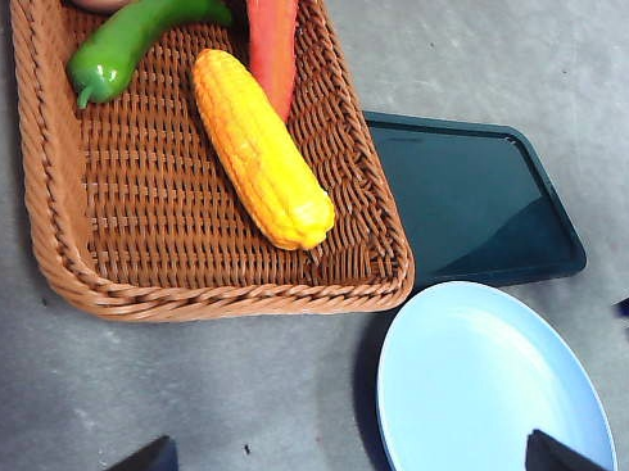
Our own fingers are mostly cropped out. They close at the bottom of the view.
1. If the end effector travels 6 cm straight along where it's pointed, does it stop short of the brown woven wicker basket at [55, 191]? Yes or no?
yes
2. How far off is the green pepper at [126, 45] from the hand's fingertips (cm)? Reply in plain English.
About 30.8 cm straight-line.
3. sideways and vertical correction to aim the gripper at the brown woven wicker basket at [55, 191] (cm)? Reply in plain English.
12.8 cm left and 3.0 cm up, then it's aligned.
